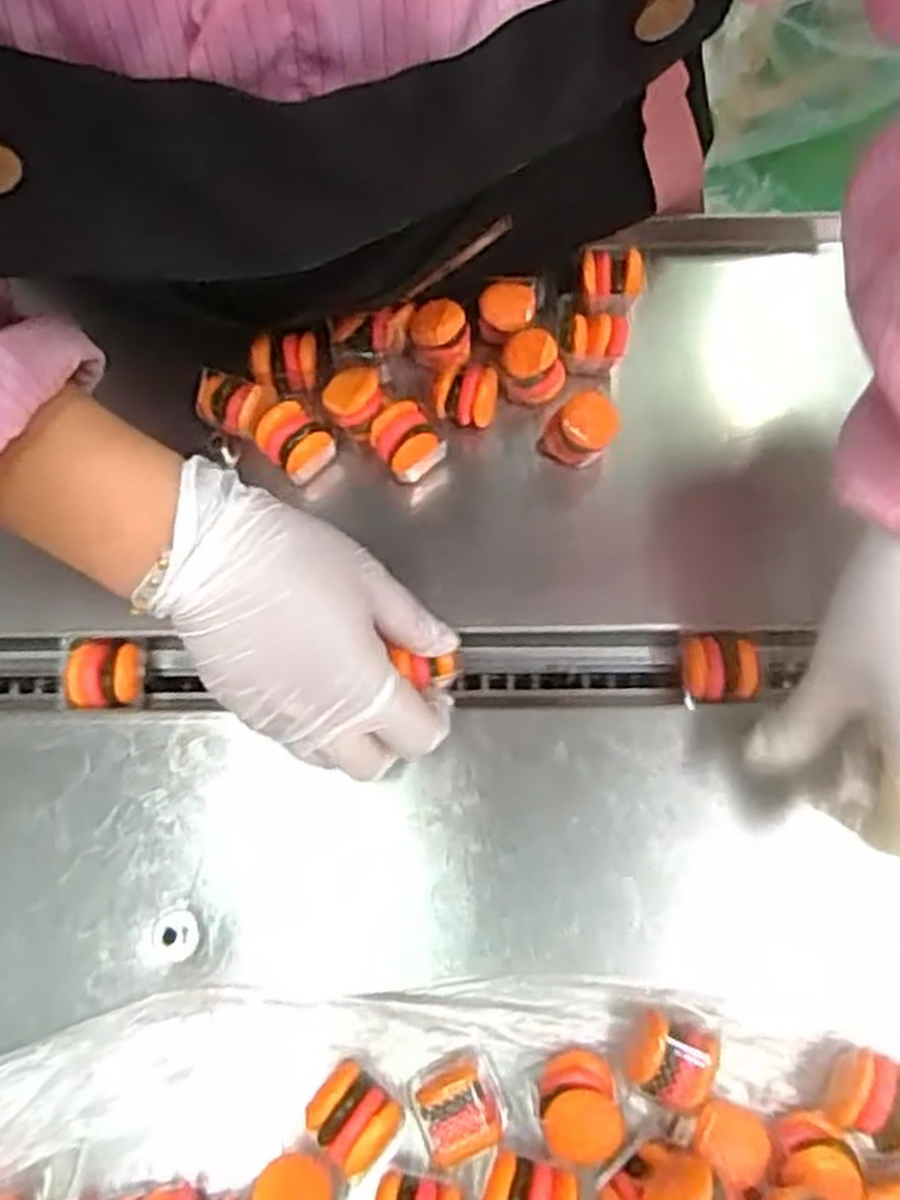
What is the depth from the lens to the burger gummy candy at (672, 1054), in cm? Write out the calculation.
Opposite edges: (625, 1044), (716, 1076)
True span parallel to the image plane ≈ 3.7 cm
Span in pixels = √((716 − 625)² + (1076 − 1044)²) = 96 px
Focal length ≈ 930 px
Depth = focal length × true span / span in pixels = 930 × 3.7 / 96 = 35.8 cm
